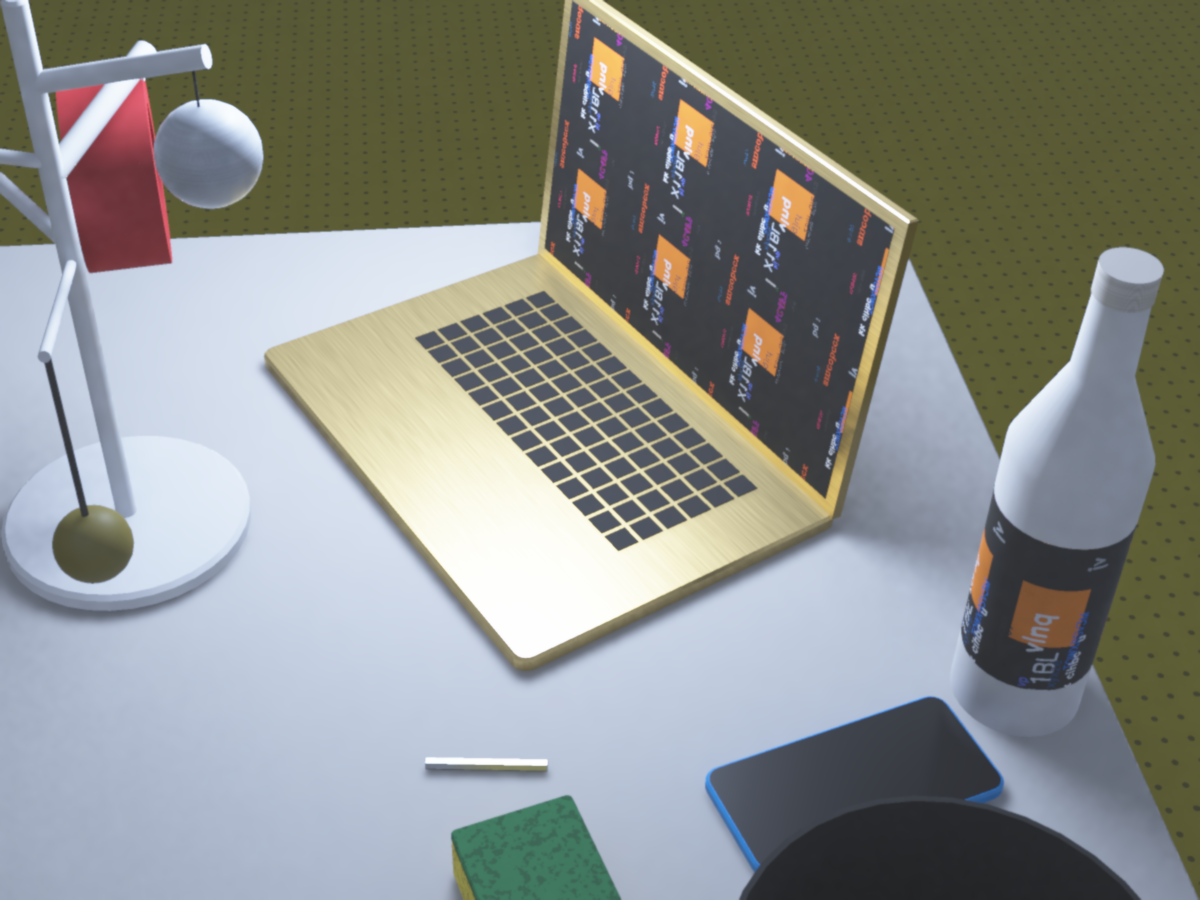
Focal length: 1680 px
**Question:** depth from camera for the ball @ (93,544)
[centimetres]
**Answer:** 82.8 centimeters

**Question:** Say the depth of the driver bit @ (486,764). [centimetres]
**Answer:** 93.3 centimeters

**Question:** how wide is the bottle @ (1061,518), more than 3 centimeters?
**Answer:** yes

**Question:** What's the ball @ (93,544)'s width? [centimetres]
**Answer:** 3.9 centimeters

